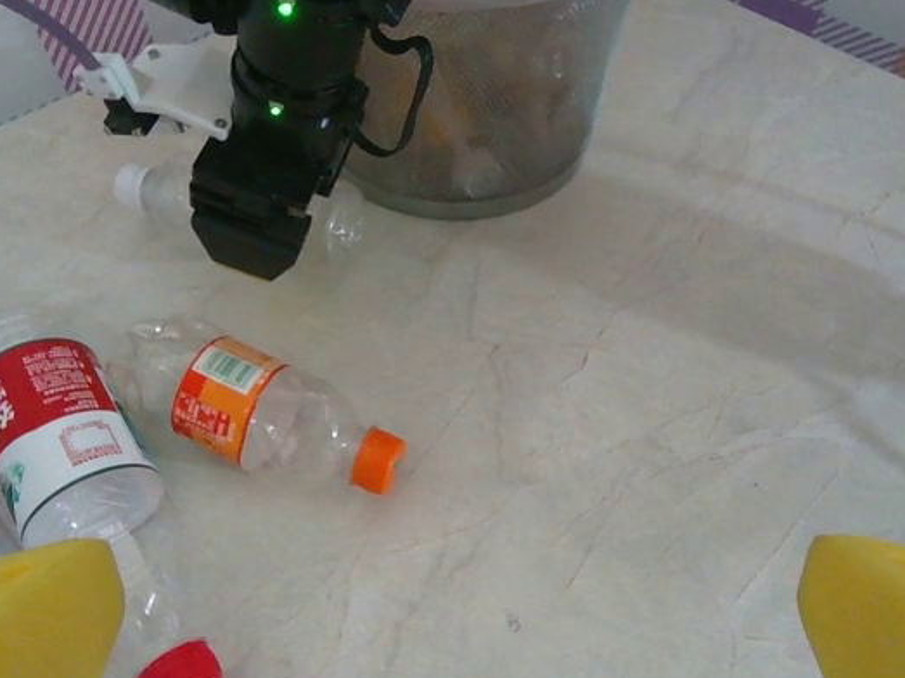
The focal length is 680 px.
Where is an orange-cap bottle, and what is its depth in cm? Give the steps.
Location: (258, 410)
Edge pixels: (133, 349), (393, 479)
Span in pixels = √((393 - 133)² + (479 - 349)²) = 291 px
Actual span ≈ 15.1 cm
Distance from the camera = focal length × actual span / span in pixels = 680 × 15.1 / 291 = 35.3 cm
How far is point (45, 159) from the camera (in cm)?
51.5
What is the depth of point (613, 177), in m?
0.514
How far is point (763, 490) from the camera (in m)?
0.365
